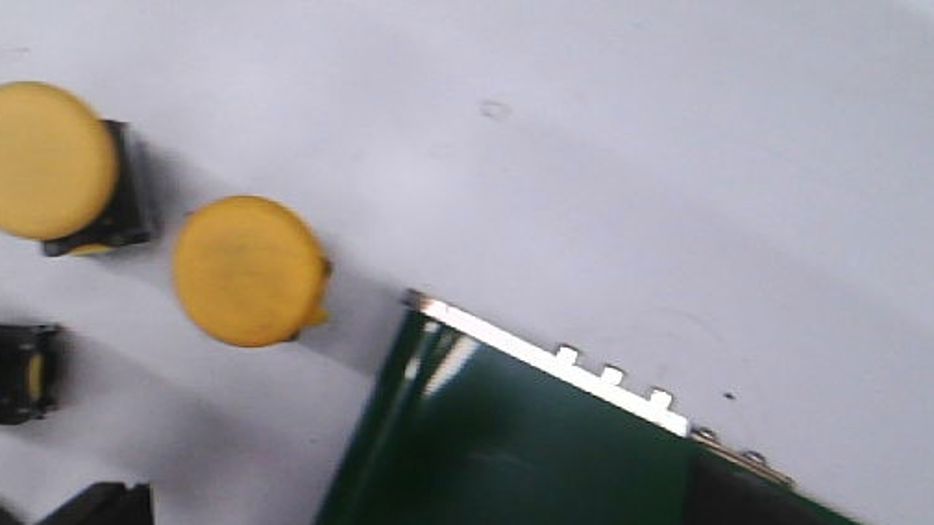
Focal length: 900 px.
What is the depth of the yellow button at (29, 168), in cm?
21.7
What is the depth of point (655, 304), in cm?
30.8
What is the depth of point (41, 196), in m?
0.22
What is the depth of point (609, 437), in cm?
24.1
